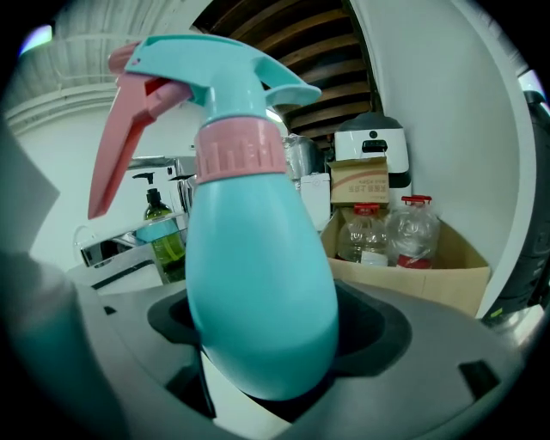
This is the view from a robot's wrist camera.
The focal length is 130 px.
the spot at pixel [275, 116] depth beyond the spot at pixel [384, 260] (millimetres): 2159
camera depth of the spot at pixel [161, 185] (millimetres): 1537
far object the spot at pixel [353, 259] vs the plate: plate not visible
